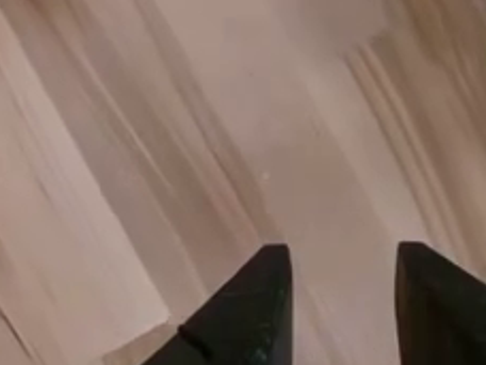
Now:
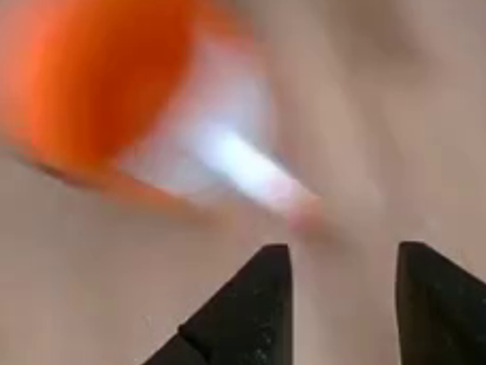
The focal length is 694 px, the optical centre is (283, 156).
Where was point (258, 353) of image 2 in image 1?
on the gripper
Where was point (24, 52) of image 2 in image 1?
out of view
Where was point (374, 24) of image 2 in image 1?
out of view
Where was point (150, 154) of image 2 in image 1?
out of view
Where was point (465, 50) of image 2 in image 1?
out of view
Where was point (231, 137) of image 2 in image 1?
out of view
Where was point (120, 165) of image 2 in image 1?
out of view
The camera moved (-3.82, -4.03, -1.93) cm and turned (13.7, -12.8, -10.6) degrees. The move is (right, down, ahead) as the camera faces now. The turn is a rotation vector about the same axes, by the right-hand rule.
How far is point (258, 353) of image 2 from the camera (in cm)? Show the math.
Same point in image 1: it moves with the camera, so can't triangulate
Depth ≈ 6.9 cm
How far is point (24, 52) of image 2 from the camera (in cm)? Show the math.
Same point in image 1: out of view, so can't triangulate
Depth ≈ 25.0 cm
